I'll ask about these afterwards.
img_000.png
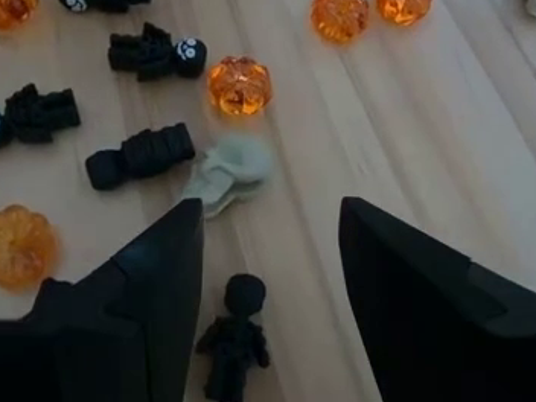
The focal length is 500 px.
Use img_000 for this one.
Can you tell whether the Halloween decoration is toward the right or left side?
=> left
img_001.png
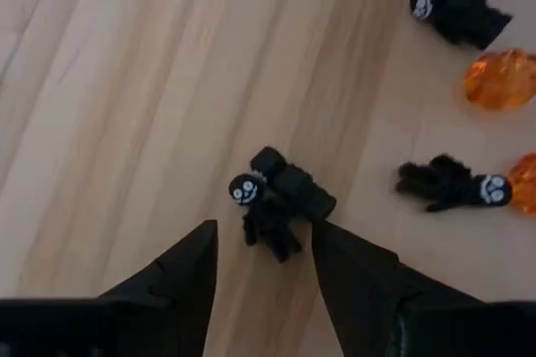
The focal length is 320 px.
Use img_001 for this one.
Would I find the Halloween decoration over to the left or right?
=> right
